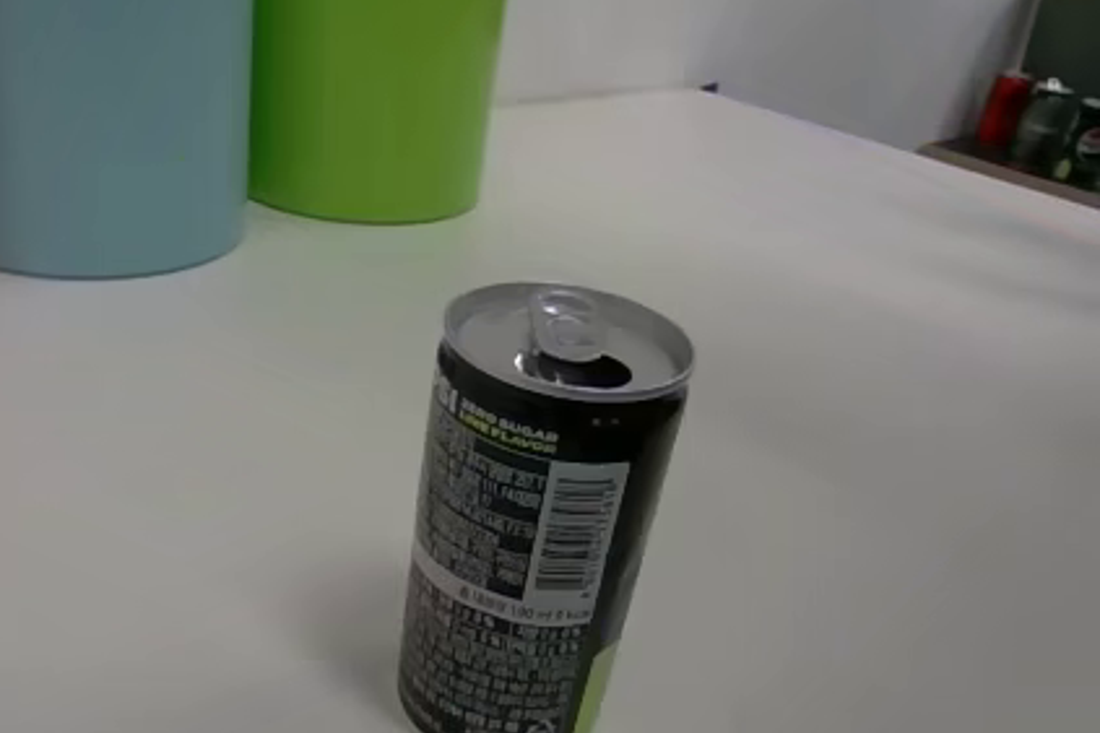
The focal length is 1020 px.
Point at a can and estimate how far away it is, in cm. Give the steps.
Location: (544, 536)
Endpoints: (417, 504), (642, 545)
Apparent size = √((642 - 417)² + (545 - 504)²) = 229 px
Real size ≈ 4.9 cm
Depth = focal length · real size / apparent size = 1020 · 4.9 / 229 = 21.8 cm
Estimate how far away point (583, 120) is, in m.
0.812
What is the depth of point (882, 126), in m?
1.328
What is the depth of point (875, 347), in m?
0.500
